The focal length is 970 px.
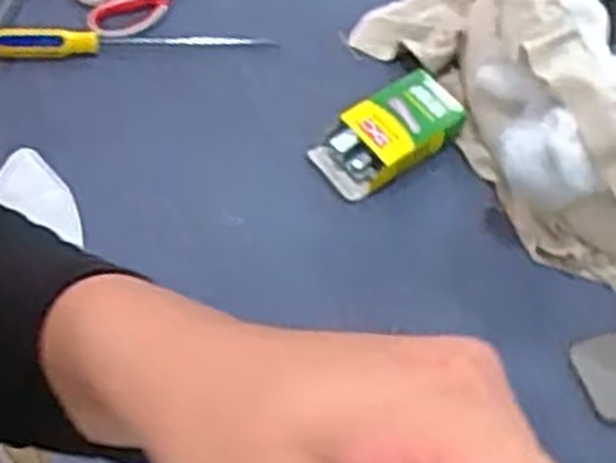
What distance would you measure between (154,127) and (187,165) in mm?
54

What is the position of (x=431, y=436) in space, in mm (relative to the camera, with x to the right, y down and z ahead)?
(29, 49, 232)

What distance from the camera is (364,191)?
0.991m

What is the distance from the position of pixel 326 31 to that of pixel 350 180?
208 millimetres

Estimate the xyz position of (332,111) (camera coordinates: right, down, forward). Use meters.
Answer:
(0.025, -0.124, 1.016)

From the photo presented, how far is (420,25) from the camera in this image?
1.110 meters

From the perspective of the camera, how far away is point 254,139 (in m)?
1.024

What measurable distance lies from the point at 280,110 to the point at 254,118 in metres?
0.028

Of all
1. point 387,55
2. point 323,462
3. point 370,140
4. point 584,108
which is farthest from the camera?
point 387,55

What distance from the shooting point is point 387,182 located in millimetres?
987

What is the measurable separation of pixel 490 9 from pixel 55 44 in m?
0.476

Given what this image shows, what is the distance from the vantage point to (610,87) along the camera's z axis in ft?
2.862

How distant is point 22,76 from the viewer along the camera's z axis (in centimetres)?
104.2

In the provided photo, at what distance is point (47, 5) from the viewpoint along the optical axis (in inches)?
42.75

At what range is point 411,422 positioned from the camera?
23.3 cm

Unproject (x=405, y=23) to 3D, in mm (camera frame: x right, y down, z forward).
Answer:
(109, -233, 1101)

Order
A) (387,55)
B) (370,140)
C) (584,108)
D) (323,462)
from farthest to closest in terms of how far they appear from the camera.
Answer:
(387,55) → (370,140) → (584,108) → (323,462)

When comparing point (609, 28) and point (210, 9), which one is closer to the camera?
point (609, 28)

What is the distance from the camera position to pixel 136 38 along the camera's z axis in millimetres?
1063

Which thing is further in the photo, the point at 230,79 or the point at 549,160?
the point at 230,79

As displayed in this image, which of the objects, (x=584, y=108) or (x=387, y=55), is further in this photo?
(x=387, y=55)

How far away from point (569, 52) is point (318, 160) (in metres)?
0.267

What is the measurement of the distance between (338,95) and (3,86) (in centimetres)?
35.7
